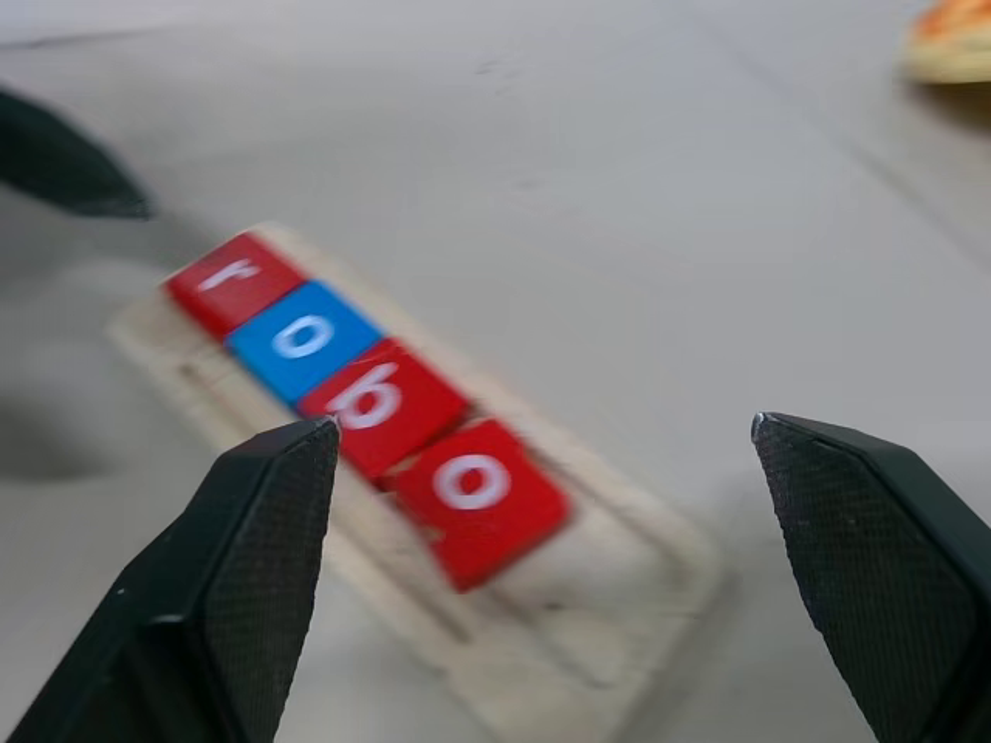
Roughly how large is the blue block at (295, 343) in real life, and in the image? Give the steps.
Real span ≈ 2.9 cm
Edges: (254, 374), (348, 305)
Apparent span = sqrt((348 - 254)^2 + (374 - 305)^2) = 117 px
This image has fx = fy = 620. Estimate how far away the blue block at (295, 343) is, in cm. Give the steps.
Depth = focal length * real span / apparent span = 620 * 2.9 / 117 = 15.4 cm
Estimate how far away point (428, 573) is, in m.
0.13
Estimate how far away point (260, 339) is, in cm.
15.6
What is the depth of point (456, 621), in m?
0.12
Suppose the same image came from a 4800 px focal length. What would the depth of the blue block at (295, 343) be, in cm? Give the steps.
Depth = focal length * real span / apparent span = 4800 * 2.9 / 117 = 119.0 cm
